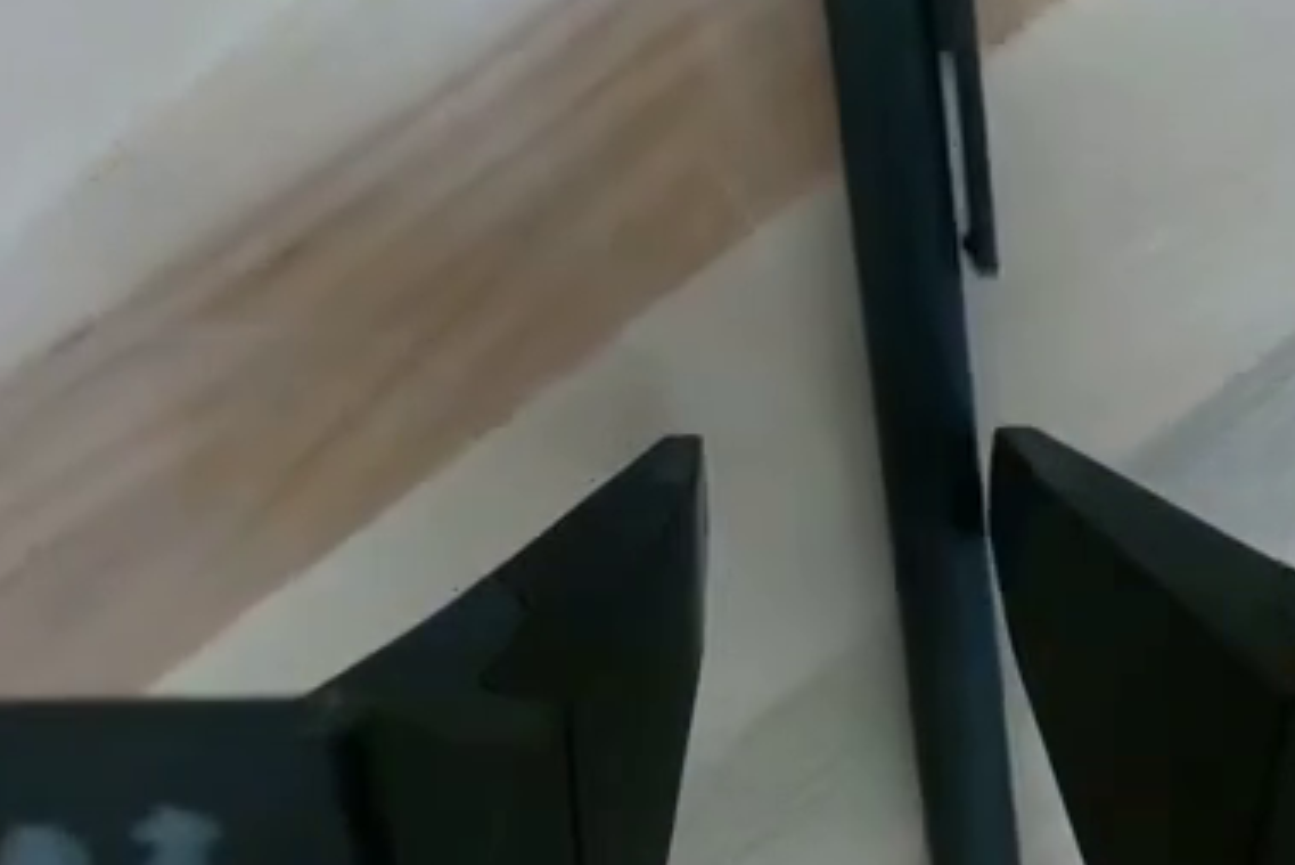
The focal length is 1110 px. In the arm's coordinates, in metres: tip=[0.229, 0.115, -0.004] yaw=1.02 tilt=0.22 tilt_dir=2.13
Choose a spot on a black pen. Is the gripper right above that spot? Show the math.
Black pen: at (903, 5)
Where the gripper would land: (833, 461)
Offset right in the image ≈ 0.006 m
Offset up in the image ≈ 0.046 m
Image right, in the arm's axes = (cos(yaw), sin(yaw)) = (cos(1.02), sin(1.02)) = (0.523, 0.852)
Image up, in the arm's axes = (-sin(yaw), cos(yaw)) = (-0.852, 0.523)
Move = offset right × image right + offset up × image up = 0.006 × (0.523, 0.852) + 0.046 × (-0.852, 0.523) = (-0.036, 0.029) m
New position = tip + move = (0.229, 0.115) + (-0.036, 0.029) = (0.193, 0.144) m
Length of the move = √((-0.036)² + 0.029²) = 0.046 m
Lined up (within 0.02 m)? 0.046 ≥ 0.02, so no
